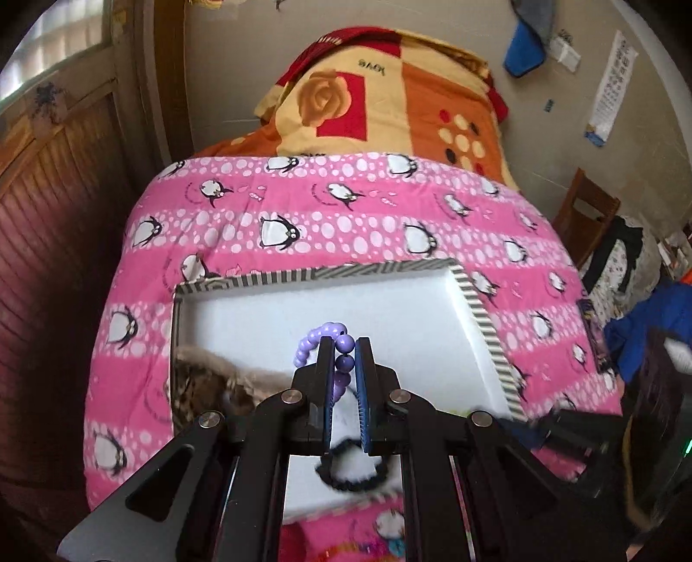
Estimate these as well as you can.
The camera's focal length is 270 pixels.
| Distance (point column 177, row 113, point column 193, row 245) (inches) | 18.3 |
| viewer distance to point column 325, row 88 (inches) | 15.5 |
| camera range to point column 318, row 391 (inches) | 3.4 |
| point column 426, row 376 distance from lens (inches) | 10.3 |
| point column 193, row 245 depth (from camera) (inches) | 11.3 |
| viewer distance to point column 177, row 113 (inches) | 18.2 |
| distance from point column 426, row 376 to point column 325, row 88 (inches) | 19.3 |
